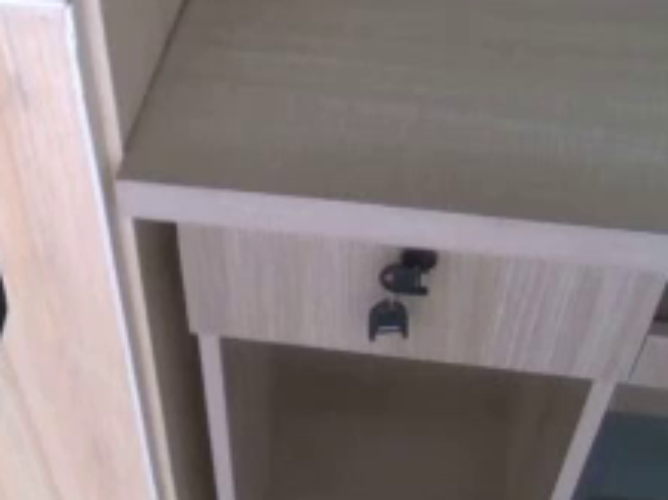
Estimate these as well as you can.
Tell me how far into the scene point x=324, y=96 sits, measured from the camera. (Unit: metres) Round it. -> The depth of point x=324, y=96 is 0.59 metres.
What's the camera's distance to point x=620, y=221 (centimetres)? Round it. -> The camera sees point x=620, y=221 at a depth of 53 centimetres.
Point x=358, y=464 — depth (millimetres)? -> In this image, the depth of point x=358, y=464 is roughly 997 millimetres.
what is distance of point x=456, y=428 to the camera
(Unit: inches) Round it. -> Looking through the camera, point x=456, y=428 is about 41 inches away.
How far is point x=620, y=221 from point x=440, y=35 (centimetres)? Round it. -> distance from point x=620, y=221 to point x=440, y=35 is roughly 18 centimetres
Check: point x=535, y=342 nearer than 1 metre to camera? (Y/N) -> Y
